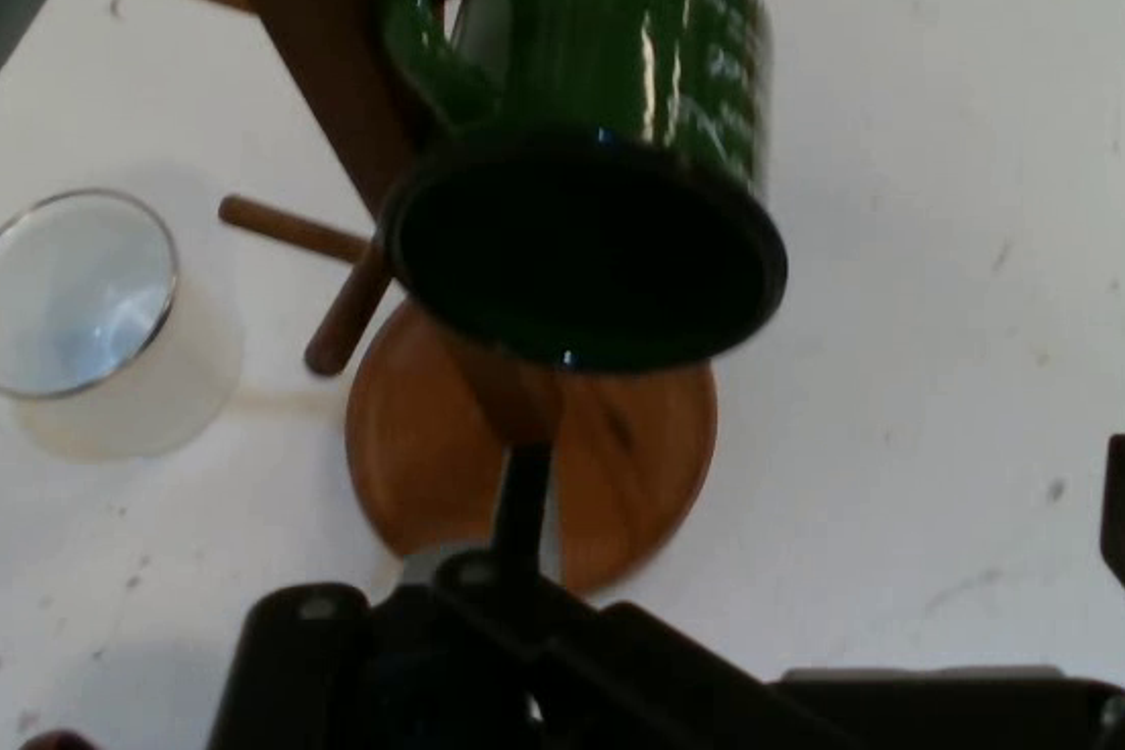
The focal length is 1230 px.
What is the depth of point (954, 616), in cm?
44.7
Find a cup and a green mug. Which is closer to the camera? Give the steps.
Cup: pixel (106, 343), depth ≈ 53.9 cm
Green mug: pixel (583, 225), depth ≈ 30.1 cm
Depths: 30.1 < 53.9
Closer: green mug
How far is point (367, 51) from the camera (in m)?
0.264
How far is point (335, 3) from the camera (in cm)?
25.0
